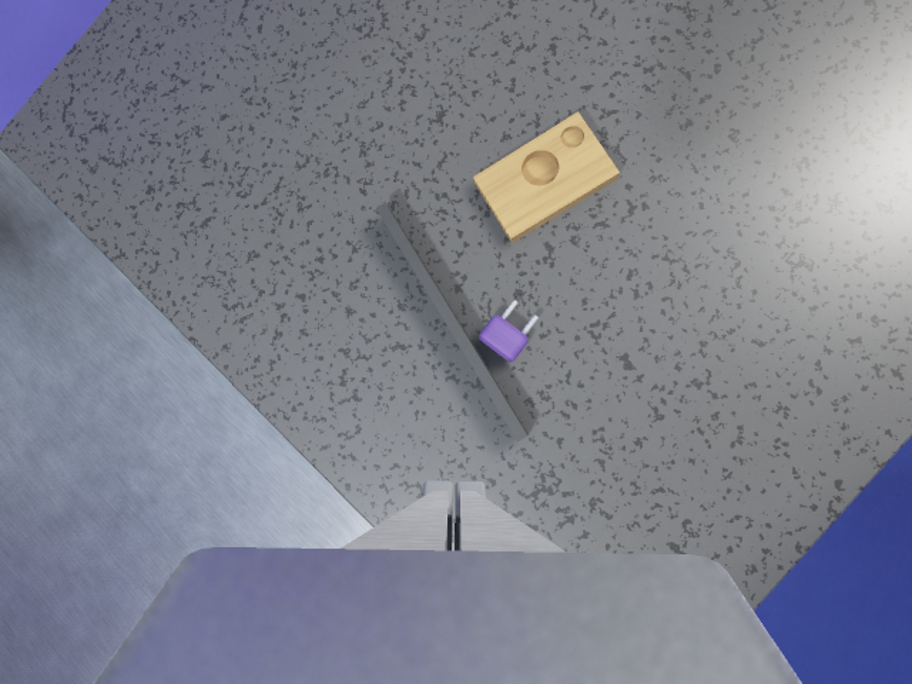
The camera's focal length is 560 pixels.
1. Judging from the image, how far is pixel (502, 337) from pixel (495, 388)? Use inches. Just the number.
1.5
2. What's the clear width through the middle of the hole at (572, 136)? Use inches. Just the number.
0.7
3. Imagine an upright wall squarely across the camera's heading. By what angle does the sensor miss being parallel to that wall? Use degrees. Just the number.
78
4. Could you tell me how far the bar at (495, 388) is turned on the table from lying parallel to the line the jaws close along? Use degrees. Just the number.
58
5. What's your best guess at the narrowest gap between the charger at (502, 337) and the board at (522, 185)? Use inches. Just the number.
1.8
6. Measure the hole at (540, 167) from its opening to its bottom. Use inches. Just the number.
0.4
